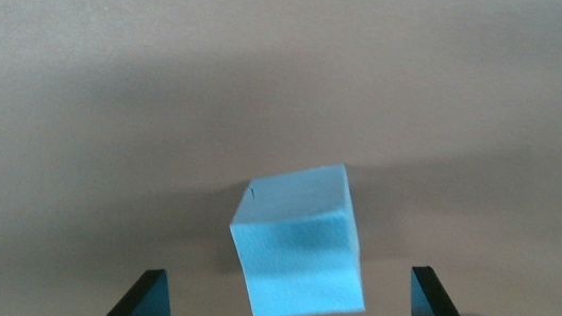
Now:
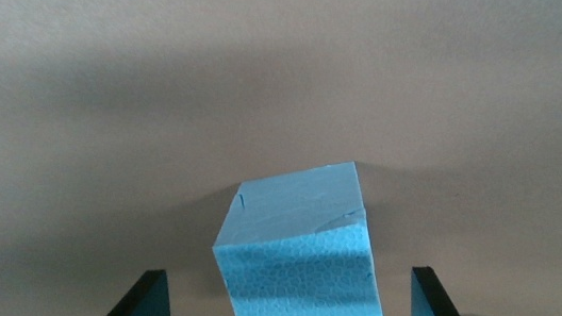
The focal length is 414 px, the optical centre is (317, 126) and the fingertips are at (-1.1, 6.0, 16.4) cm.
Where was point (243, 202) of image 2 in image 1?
[253, 194]
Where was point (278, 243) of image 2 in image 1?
[280, 224]
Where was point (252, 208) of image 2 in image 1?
[261, 198]
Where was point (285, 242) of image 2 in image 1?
[286, 223]
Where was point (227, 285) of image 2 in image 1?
[239, 255]
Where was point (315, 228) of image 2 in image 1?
[309, 214]
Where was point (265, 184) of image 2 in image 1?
[272, 180]
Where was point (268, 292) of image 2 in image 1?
[272, 262]
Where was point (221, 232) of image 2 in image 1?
[236, 214]
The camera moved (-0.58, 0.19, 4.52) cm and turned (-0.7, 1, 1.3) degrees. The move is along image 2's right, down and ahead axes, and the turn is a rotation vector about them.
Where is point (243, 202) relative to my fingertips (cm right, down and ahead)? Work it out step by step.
Match in image 1: (253, 194)
Lens distortion: small
With the camera's turn undone = (253, 194) rotated by (0.7, -1, -1.3) degrees = (247, 191)
Parallax in y = 191 - 202 = -11 px
Pixels from centre = 191 - 126 = 65 px
Depth = (focal length × move down - pixels from centre × move ahead) / parallax = (414 × 0.19 - 65 × 4.52) / (-11) = (78.66 - 293.8) / (-11) = -215.14 / (-11) = 19.6 cm
Right of the camera = (x - centre x) × depth / focal length = (243 - 317) × 19.6 / 414 = -3.5 cm
Down from the camera = (y - centre y) × depth / focal length = (202 - 126) × 19.6 / 414 = 3.6 cm
Offset = (right, down, depth) - fingertips = (-3.5, 3.6, 19.6) - (-1.1, 6.0, 16.4) = (-2.4, -2.4, 3.2) cm
Would closing now pinch that exact spot? no
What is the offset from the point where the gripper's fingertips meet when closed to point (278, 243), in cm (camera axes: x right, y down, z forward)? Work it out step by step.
Match in image 1: (280, 224)
Lens distortion: small
With the camera's turn undone = (280, 224) rotated by (0.7, -1, -1.3) degrees = (275, 220)
Parallax in y = 220 - 243 = -23 px
Pixels from centre = 220 - 126 = 94 px
Depth = (focal length × move down - pixels from centre × move ahead) / parallax = (414 × 0.19 - 94 × 4.52) / (-23) = (78.66 - 424.88) / (-23) = -346.22 / (-23) = 15.1 cm
Right of the camera = (x - centre x) × depth / focal length = (278 - 317) × 15.1 / 414 = -1.4 cm
Down from the camera = (y - centre y) × depth / focal length = (243 - 126) × 15.1 / 414 = 4.3 cm
Offset = (right, down, depth) - fingertips = (-1.4, 4.3, 15.1) - (-1.1, 6.0, 16.4) = (-0.3, -1.7, -1.3) cm
Would closing now pinch that exact spot? no
